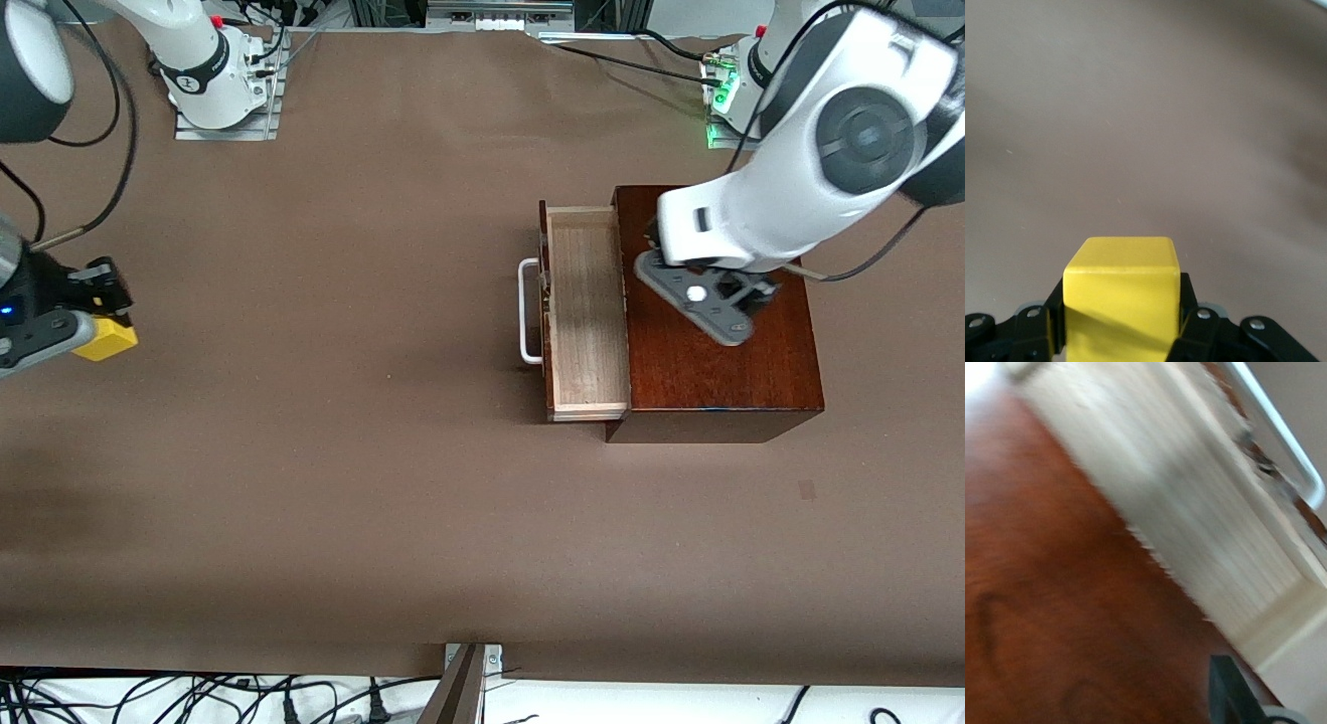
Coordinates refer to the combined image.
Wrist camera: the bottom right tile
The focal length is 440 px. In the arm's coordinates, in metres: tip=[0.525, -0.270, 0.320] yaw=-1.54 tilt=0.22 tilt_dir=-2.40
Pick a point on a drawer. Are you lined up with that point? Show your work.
Drawer: pixel (1196, 479)
Where the gripper would land: (1064, 557)
Error right in the image ≈ 0.118 m
Error up in the image ≈ 0.027 m
Image right, in the arm's axes = (cos(yaw), sin(yaw)) = (cos(-1.54), sin(-1.54)) = (0.031, -1.000)
Image up, in the arm's axes = (-sin(yaw), cos(yaw)) = (1.000, 0.031)
Move = error right × image right + error up × image up = 0.118 × (0.031, -1.000) + 0.027 × (1.000, 0.031) = (0.031, -0.117) m
Target = tip + move = (0.525, -0.270) + (0.031, -0.117) = (0.556, -0.387) m
Distance to move = √(0.031² + (-0.117)²) = 0.121 m
Lined up (within 0.02 m)? 0.121 ≥ 0.02, so no
